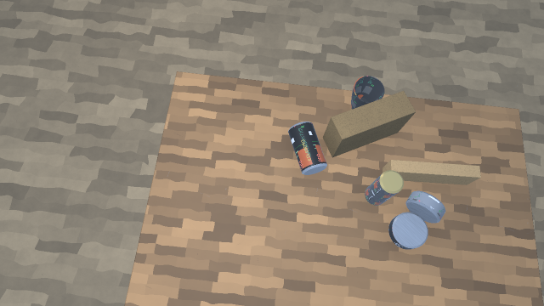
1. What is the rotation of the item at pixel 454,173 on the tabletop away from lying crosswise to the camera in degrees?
4
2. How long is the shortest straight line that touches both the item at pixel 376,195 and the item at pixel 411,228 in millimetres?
43
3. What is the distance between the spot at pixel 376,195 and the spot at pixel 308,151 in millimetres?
190
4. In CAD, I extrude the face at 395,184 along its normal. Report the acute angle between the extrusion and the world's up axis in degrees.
0
